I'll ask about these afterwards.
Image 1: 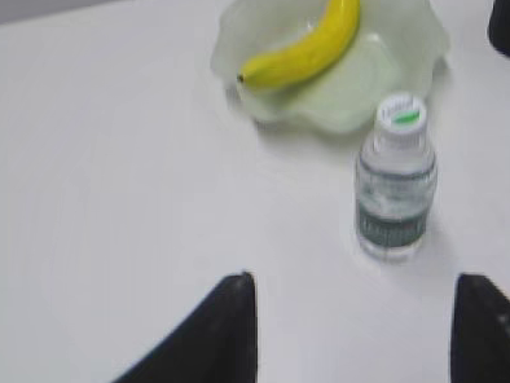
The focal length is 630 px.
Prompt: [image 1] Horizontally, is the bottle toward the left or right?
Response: Right.

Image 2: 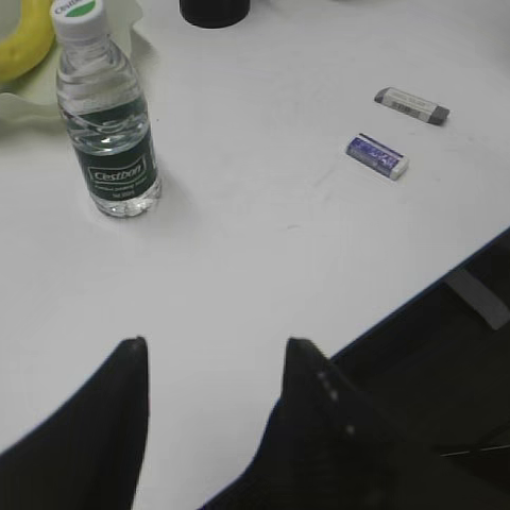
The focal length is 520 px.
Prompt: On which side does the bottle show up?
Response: Left.

